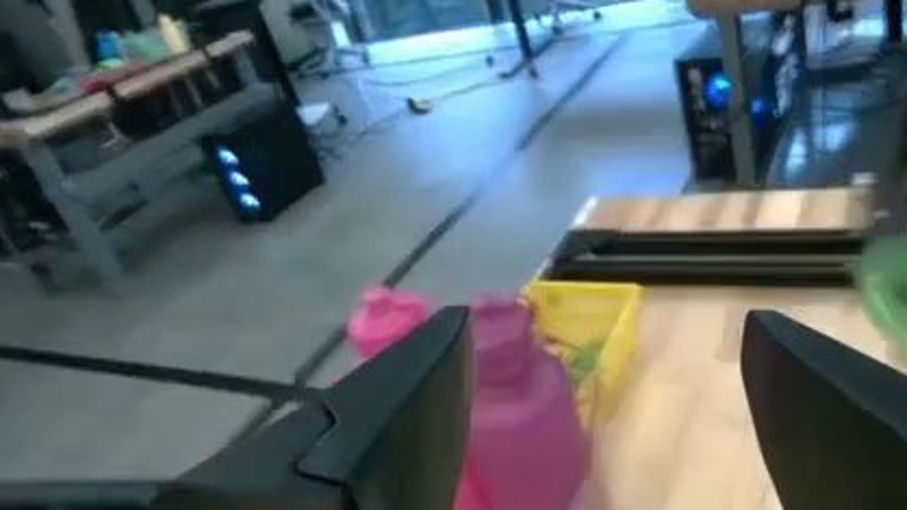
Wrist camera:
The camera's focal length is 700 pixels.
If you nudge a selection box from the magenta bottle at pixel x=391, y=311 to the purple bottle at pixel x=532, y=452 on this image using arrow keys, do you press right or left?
right
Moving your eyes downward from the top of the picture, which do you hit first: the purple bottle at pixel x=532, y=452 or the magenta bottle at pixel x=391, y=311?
the magenta bottle
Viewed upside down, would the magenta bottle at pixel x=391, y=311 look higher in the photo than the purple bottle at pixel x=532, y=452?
no
